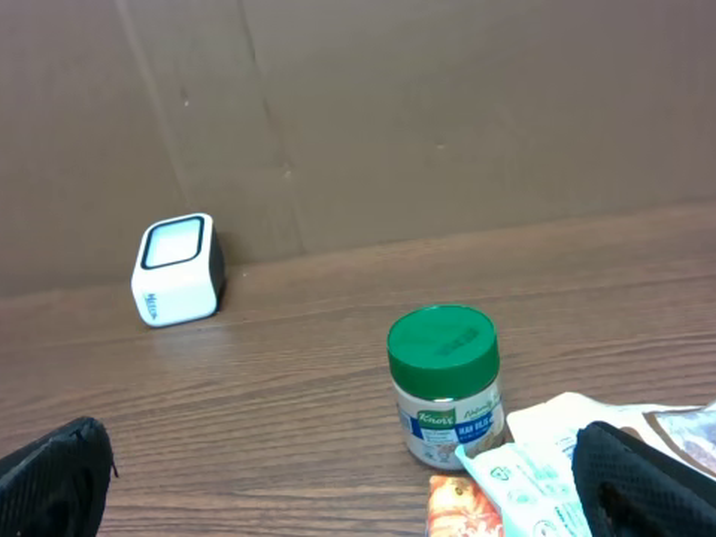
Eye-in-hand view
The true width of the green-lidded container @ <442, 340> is 2.2 in.
